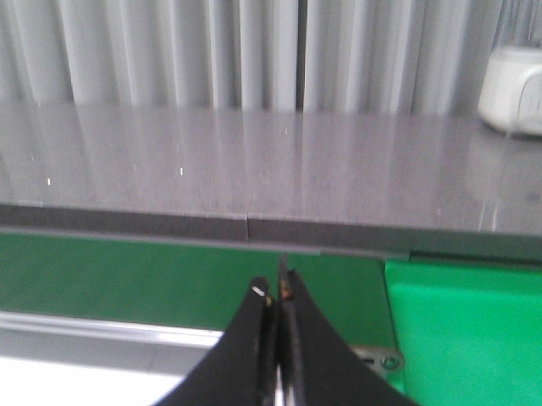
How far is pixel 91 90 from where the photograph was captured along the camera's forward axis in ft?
4.096

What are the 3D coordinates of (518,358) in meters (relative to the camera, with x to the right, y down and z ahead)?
(0.279, 0.184, 0.468)

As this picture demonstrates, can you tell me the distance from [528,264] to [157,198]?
53.0 centimetres

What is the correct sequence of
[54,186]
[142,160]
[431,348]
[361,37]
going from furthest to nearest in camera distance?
1. [361,37]
2. [142,160]
3. [54,186]
4. [431,348]

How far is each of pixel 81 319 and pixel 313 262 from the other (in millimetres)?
267

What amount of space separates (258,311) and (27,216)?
648mm

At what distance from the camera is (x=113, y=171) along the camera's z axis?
2.443ft

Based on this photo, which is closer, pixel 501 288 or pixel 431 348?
pixel 431 348

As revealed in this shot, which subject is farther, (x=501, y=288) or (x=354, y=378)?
(x=501, y=288)

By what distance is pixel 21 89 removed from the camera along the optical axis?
4.181 ft

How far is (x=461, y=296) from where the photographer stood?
56.7 cm

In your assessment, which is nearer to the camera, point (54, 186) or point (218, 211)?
point (218, 211)

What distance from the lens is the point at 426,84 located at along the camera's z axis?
45.91 inches

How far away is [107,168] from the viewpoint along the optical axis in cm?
75.8

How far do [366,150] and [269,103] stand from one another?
1.542 feet

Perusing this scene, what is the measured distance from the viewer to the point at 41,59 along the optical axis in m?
1.225

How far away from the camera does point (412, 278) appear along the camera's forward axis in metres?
0.580

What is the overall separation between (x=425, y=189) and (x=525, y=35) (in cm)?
69.6

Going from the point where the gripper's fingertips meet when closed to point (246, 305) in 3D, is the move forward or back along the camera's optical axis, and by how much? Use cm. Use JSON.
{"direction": "back", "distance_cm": 2.3}

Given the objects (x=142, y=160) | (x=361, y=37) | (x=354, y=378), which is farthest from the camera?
(x=361, y=37)

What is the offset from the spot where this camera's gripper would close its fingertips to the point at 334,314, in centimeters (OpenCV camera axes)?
(6.6, 9.5, 32.2)

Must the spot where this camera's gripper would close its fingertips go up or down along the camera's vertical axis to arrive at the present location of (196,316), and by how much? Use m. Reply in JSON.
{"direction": "down", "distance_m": 0.097}

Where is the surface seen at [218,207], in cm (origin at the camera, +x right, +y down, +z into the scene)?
(-7.4, 2.1, 61.3)

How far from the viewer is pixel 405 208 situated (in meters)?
0.603

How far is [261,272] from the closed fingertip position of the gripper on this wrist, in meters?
0.390

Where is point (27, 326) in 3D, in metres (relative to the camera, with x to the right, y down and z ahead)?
(-0.256, 0.142, 0.447)

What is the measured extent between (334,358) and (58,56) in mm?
1389
